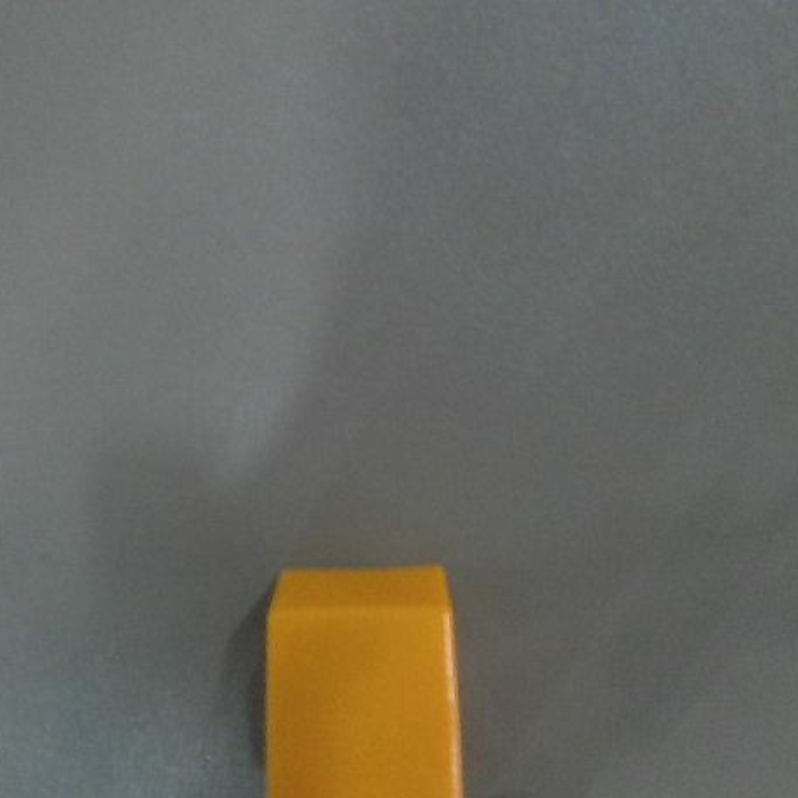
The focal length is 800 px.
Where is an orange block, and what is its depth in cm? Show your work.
Location: (365, 696)
Edges: (263, 703), (458, 698)
Size in the image = sqrt((458 - 263)**2 + (703 - 698)**2) = 195 px
Real size ~ 3.3 cm
Distance = focal length * real size / size in the image = 800 * 3.3 / 195 = 13.5 cm
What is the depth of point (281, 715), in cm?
13.4
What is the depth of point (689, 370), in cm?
14.4
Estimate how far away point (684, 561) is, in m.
0.152
